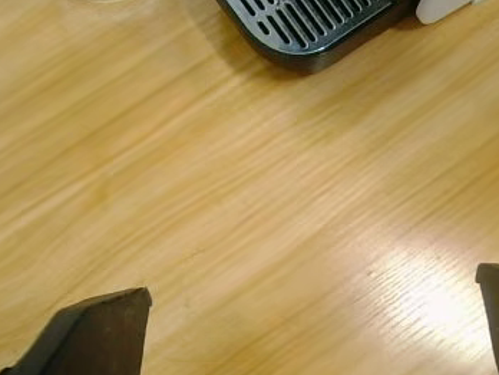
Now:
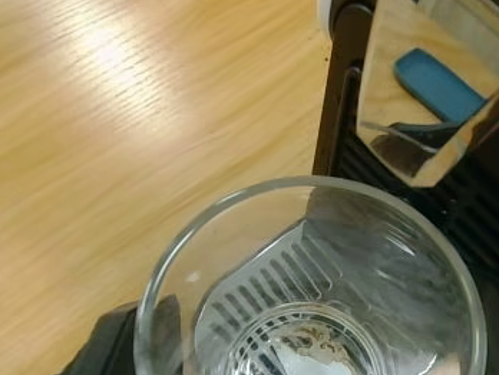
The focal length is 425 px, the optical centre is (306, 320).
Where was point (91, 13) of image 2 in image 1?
out of view
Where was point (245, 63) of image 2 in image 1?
out of view
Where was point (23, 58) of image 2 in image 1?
out of view
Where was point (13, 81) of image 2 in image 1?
out of view
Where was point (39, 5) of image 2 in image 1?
out of view
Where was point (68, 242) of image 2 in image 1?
out of view
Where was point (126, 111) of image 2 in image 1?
out of view
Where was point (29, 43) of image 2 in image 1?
out of view
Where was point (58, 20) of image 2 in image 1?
out of view
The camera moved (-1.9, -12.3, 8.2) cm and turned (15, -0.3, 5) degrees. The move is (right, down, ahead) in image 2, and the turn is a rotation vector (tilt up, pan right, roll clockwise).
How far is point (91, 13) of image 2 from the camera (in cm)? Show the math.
Match in image 1: out of view, so can't triangulate
Estimated depth ≈ 24.4 cm
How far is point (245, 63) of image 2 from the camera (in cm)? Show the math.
Match in image 1: out of view, so can't triangulate
Estimated depth ≈ 24.6 cm
